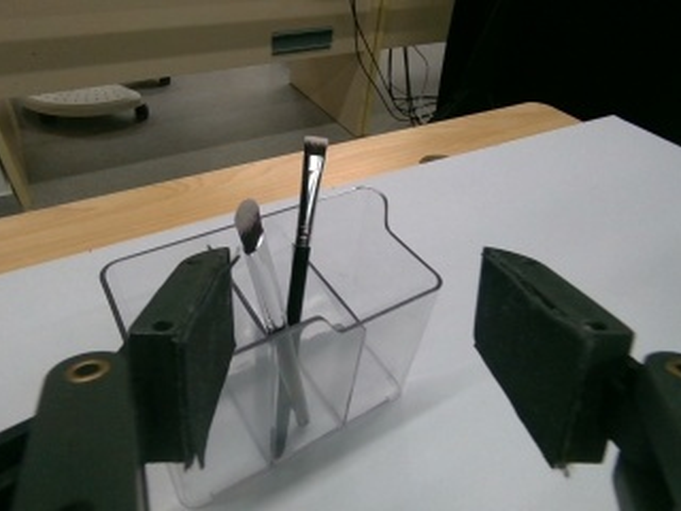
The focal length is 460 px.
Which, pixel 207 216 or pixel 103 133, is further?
pixel 103 133

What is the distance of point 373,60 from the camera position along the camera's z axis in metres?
1.610

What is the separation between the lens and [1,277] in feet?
0.936

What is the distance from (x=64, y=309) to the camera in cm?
27.4

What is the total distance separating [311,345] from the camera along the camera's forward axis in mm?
172

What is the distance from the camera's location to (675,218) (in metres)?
0.424

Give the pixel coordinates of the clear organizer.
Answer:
(281, 320)

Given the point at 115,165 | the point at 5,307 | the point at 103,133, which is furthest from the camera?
the point at 103,133

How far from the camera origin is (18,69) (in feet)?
3.516

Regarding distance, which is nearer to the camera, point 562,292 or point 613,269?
point 562,292

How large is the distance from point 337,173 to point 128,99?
58.16 inches

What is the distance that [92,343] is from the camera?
0.258 m

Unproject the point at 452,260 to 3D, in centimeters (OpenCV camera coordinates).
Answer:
(8.2, 0.4, 34.8)

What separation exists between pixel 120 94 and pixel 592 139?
160.3cm

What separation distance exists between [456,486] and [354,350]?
9.2 cm

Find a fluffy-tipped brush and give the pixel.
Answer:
(250, 228)

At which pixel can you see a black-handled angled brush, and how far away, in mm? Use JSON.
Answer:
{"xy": [303, 241], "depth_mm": 202}

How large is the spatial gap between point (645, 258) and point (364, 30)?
4.537ft

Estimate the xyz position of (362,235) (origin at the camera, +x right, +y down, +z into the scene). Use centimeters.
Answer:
(1.1, -1.0, 23.4)

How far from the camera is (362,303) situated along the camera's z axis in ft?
0.811
